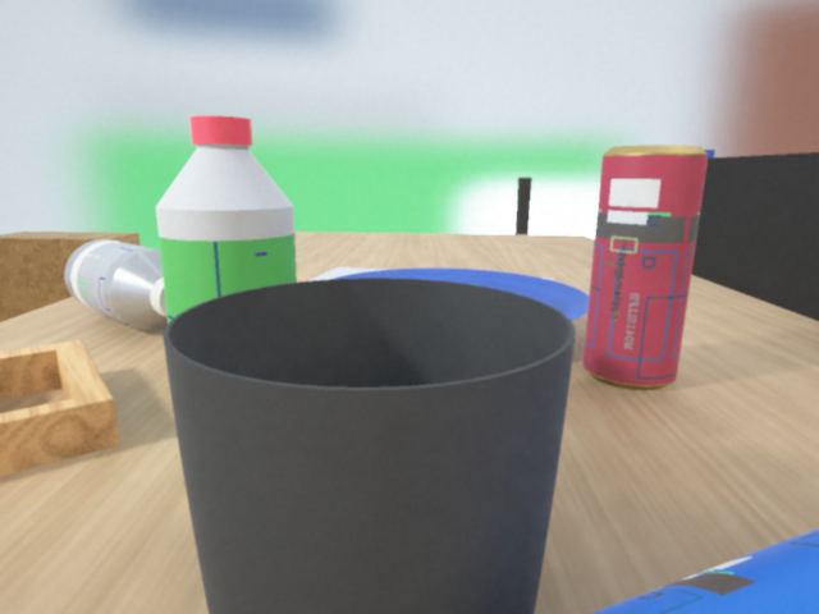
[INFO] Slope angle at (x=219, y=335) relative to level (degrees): 88
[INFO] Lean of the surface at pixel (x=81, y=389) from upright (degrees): 89
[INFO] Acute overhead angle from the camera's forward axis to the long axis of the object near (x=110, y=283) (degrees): 50
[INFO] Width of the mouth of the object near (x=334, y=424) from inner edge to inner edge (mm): 99
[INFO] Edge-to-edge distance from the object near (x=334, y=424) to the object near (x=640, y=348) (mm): 146
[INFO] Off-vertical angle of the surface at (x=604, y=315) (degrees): 0
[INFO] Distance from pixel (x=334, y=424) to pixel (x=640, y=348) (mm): 246
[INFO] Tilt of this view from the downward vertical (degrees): 76
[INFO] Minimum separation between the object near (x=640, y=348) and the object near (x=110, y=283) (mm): 264
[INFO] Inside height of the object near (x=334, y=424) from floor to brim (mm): 74
